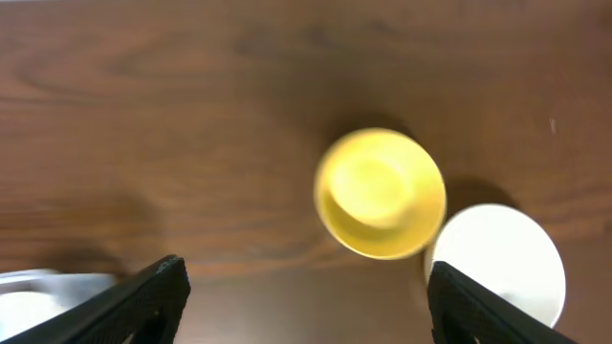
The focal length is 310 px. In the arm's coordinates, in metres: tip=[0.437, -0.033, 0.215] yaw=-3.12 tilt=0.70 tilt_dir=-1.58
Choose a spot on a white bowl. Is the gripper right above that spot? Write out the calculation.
White bowl: at (497, 260)
Where the gripper would land: (297, 264)
Gap right in the image ≈ 0.206 m
Gap up in the image ≈ 0.005 m
Image right, in the arm's axes = (cos(yaw), sin(yaw)) = (cos(-3.12), sin(-3.12)) = (-1.000, -0.022)
Image up, in the arm's axes = (-sin(yaw), cos(yaw)) = (0.022, -1.000)
Move = gap right × image right + gap up × image up = 0.206 × (-1.000, -0.022) + 0.005 × (0.022, -1.000) = (-0.206, -0.010) m
New position = tip + move = (0.437, -0.033) + (-0.206, -0.010) = (0.231, -0.043) m
Distance to move = √((-0.206)² + (-0.010)²) = 0.206 m
Lined up (within 0.02 m)? 0.206 ≥ 0.02, so no
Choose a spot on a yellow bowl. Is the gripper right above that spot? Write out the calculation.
Yellow bowl: at (380, 194)
Where the gripper would land: (297, 264)
Gap right in the image ≈ 0.087 m
Gap up in the image ≈ 0.072 m
Image right, in the arm's axes = (cos(yaw), sin(yaw)) = (cos(-3.12), sin(-3.12)) = (-1.000, -0.022)
Image up, in the arm's axes = (-sin(yaw), cos(yaw)) = (0.022, -1.000)
Move = gap right × image right + gap up × image up = 0.087 × (-1.000, -0.022) + 0.072 × (0.022, -1.000) = (-0.085, -0.074) m
New position = tip + move = (0.437, -0.033) + (-0.085, -0.074) = (0.352, -0.107) m
Distance to move = √((-0.085)² + (-0.074)²) = 0.113 m
Lined up (within 0.02 m)? 0.113 ≥ 0.02, so no
